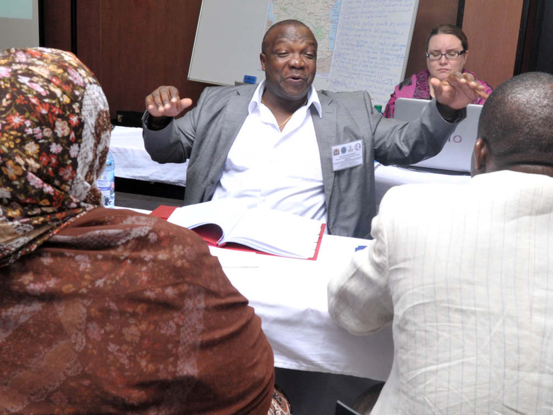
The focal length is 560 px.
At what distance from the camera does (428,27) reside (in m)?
4.55

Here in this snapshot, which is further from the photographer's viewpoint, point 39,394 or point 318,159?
point 318,159

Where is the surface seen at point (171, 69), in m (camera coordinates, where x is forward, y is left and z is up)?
(5.33, 1.00, 1.30)

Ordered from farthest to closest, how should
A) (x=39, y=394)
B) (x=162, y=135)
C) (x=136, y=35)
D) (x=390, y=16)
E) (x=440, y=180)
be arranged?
(x=136, y=35)
(x=390, y=16)
(x=440, y=180)
(x=162, y=135)
(x=39, y=394)

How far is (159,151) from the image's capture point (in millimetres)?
2187

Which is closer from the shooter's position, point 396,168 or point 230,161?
point 230,161

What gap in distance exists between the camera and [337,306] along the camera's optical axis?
1.12m

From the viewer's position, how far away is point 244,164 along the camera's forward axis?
85.2 inches

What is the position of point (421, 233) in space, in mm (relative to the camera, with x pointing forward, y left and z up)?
(882, -226, -40)

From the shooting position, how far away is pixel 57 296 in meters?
0.82

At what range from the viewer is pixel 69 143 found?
0.79m

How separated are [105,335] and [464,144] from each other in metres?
1.90

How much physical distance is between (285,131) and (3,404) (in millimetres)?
1542

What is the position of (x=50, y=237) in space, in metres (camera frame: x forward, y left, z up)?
(0.82, 0.33, -0.04)

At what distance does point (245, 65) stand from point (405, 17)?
135 cm

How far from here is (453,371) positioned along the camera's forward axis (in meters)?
0.86

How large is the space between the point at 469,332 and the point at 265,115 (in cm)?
150

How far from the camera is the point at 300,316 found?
1258mm

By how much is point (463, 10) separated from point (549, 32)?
66 cm

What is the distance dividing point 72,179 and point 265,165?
1.36 m

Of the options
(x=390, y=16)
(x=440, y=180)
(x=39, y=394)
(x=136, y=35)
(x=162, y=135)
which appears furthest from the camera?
(x=136, y=35)

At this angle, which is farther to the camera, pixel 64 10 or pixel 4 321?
pixel 64 10

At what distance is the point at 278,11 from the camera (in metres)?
4.56
